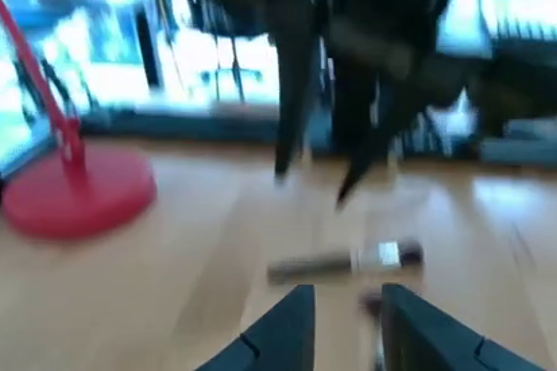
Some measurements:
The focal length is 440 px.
1. depth of the silvery ferrule near (368,258)
(in m)
The depth is 0.403 m.
2. So is the silvery ferrule near (368,258) left of the fingers, or right of them?
For the silvery ferrule near (368,258), it's right.
